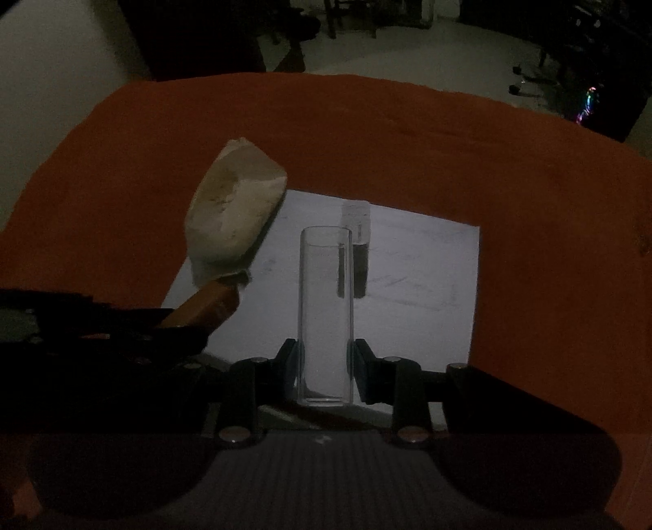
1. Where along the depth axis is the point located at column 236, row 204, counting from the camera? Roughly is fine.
35 cm, roughly.
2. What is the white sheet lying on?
The white sheet is lying on an orange surface.
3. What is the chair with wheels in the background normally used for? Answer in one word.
Sitting
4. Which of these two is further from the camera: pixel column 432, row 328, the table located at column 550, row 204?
My answer is the table located at column 550, row 204.
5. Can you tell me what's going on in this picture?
In a dim room, a black gripper is at a clear, tall container over a white sheet on an orange surface, with a pale, crumpled-looking object nearby.
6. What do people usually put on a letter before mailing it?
A postage stamp
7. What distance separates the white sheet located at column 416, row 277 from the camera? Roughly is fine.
Its depth is about 34 cm.
